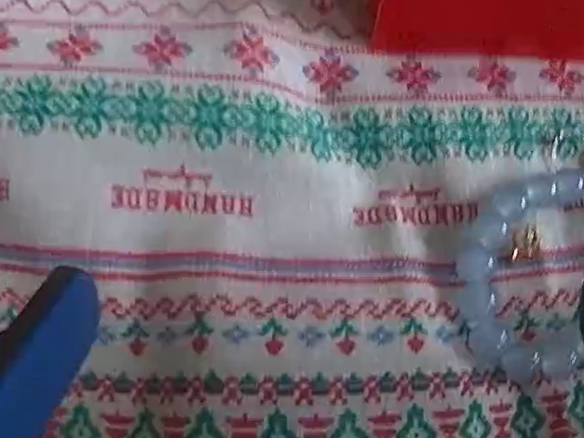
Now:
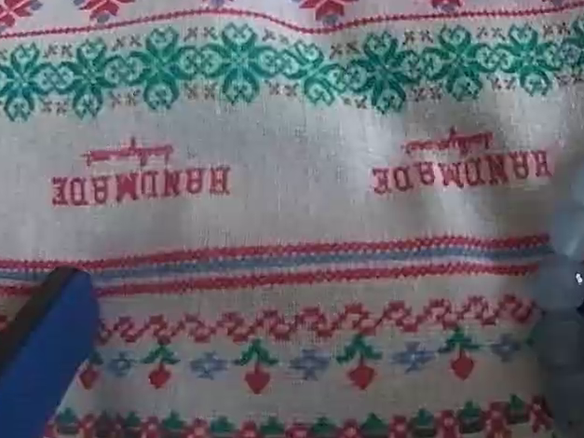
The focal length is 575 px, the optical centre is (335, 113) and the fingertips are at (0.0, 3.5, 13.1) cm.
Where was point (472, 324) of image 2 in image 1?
[421, 316]
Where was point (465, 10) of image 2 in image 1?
[430, 95]
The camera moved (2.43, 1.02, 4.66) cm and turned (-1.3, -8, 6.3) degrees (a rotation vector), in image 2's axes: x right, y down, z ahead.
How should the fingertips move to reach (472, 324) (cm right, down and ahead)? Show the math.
Same point in image 1: (421, 316)
Lens distortion: large, but it mostly cancels out here
Without the rotation = (421, 316) rotated by (1.3, 8, -6.3) degrees = (526, 293)
Disparity in x = 526 - 472 = 54 px
Pixels from centre = 526 - 335 = 191 px
Depth = (focal length * move right - pixels from centre * move ahead) / disparity = (575 * 2.43 - 191 * 4.66) / 54 = (1397.25 - 890.06) / 54 = 507.19 / 54 = 9.4 cm
Right of the camera ~ 2.4 cm
Down from the camera ~ 3.7 cm
From the fingertips = (right, down, depth) - fingertips = (2.4, 3.7, 9.4) - (0.0, 3.5, 13.1) = (2.4, 0.2, -3.7) cm
Between the fingers? maybe
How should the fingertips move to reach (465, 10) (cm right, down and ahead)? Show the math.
Same point in image 1: (430, 95)
Lens distortion: small
Without the rotation = (430, 95) rotated by (1.3, 8, -6.3) degrees = (512, 66)
Disparity in y = 66 - 10 = 56 px
Pixels from centre = 66 - 113 = -47 px
Depth = (focal length * move down - pixels from centre * move ahead) / disparity = (575 * 1.02 - (-47) * 4.66) / 56 = (586.5 - (-219.02)) / 56 = 805.52 / 56 = 14.4 cm
Right of the camera = (x - centre x) * depth / focal length = (465 - 335) * 14.4 / 575 = 3.3 cm
Down from the camera = (y - centre y) * depth / focal length = (10 - 113) * 14.4 / 575 = -2.6 cm
From the fingertips = (right, down, depth) - fingertips = (3.3, -2.6, 14.4) - (0.0, 3.5, 13.1) = (3.3, -6.1, 1.3) cm
Between the fingers? no
